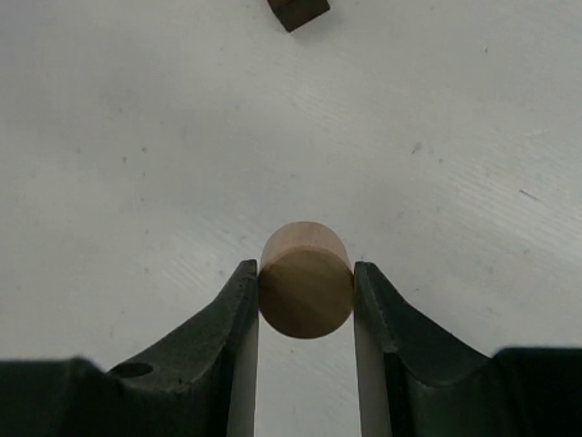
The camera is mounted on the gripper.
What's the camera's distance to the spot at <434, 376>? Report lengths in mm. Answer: about 63 millimeters
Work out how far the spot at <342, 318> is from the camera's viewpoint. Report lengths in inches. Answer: about 5.7 inches
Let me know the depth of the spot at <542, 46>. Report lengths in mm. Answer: about 252 millimeters
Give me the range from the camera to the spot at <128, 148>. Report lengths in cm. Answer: about 32.0 centimeters
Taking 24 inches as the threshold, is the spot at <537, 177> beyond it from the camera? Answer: no
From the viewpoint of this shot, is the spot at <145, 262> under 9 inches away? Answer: no
